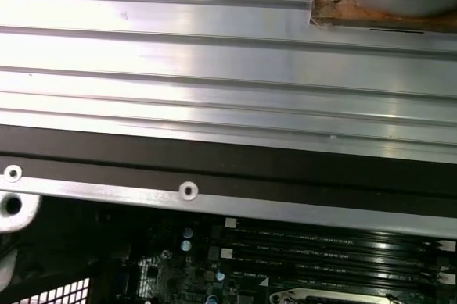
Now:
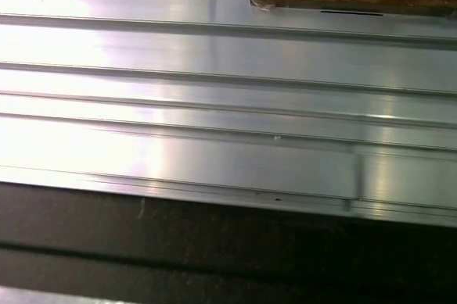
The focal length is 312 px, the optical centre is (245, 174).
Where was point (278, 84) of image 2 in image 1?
[333, 91]
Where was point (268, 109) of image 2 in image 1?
[324, 112]
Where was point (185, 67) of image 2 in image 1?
[252, 76]
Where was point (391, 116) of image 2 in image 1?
[430, 118]
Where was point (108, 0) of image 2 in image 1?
[185, 18]
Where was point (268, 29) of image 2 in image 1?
[324, 44]
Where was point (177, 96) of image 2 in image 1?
[245, 101]
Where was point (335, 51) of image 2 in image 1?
[382, 63]
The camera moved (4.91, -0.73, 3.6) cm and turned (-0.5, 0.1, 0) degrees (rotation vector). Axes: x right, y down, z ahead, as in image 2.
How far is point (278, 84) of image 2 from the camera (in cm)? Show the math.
Same point in image 1: (333, 91)
Lens distortion: small
Without the rotation = (333, 91) rotated by (0.5, -0.1, 0) degrees = (333, 88)
Shift in x = 333 − 278 = 55 px
Pixels from centre = 333 − 245 = 88 px
Depth = (focal length × move right − pixels from centre × move ahead) / shift = (312 × 4.91 − 88 × 3.6) / 55 = (1531.92 − 316.8) / 55 = 1215.12 / 55 = 22.1 cm
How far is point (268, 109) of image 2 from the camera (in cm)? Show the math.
Same point in image 1: (324, 112)
Lens distortion: small
Without the rotation = (324, 112) rotated by (0.5, -0.1, 0) degrees = (324, 109)
Shift in x = 324 − 268 = 56 px
Pixels from centre = 324 − 245 = 79 px
Depth = (focal length × move right − pixels from centre × move ahead) / shift = (312 × 4.91 − 79 × 3.6) / 56 = (1531.92 − 284.4) / 56 = 1247.52 / 56 = 22.3 cm
